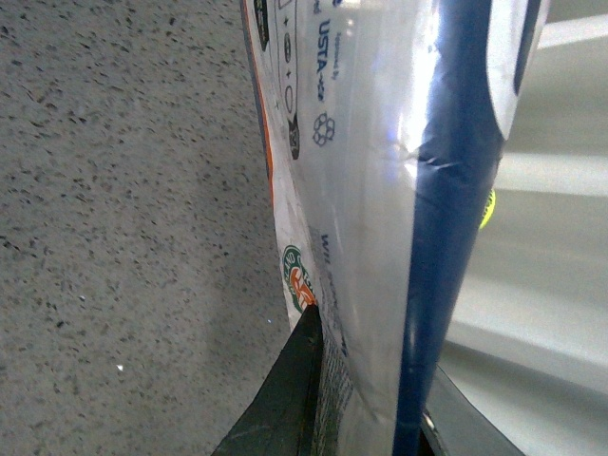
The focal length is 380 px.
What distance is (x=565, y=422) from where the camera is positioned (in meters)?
0.395

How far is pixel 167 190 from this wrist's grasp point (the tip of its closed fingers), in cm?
10.6

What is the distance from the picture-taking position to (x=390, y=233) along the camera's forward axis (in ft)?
0.180

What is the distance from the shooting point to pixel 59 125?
5.30 inches

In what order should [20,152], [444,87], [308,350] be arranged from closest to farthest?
[444,87] → [308,350] → [20,152]

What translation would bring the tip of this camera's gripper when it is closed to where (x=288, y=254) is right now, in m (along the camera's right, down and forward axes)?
(-0.013, -0.016, 0.014)

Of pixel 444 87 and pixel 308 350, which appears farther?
pixel 308 350

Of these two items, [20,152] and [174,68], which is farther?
[174,68]

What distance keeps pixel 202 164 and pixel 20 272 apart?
0.277ft

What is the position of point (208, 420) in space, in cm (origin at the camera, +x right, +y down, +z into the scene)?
(-5.3, 10.4, 20.8)

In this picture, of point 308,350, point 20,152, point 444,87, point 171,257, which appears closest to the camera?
point 444,87

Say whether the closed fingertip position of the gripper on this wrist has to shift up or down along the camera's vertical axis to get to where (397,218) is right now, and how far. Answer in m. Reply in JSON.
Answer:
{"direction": "up", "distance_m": 0.025}

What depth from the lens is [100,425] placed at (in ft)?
0.533

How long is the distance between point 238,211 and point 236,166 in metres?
0.024

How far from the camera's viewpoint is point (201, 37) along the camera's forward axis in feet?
0.557

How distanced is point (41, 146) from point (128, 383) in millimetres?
106

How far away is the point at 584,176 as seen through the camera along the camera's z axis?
36.8 centimetres

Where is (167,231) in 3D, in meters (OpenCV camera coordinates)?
(-0.062, -0.001, 0.172)

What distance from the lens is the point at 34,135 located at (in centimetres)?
13.0

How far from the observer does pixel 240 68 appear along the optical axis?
188 millimetres

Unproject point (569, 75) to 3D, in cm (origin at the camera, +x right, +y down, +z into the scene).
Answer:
(27.8, -16.5, 39.3)

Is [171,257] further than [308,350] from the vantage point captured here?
Yes

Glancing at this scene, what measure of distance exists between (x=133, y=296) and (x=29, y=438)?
6.3 centimetres

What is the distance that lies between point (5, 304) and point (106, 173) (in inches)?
2.29

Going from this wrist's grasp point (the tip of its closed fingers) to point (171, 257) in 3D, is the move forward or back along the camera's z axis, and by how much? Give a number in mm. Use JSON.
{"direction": "forward", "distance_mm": 75}

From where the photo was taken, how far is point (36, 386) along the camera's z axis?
142 millimetres
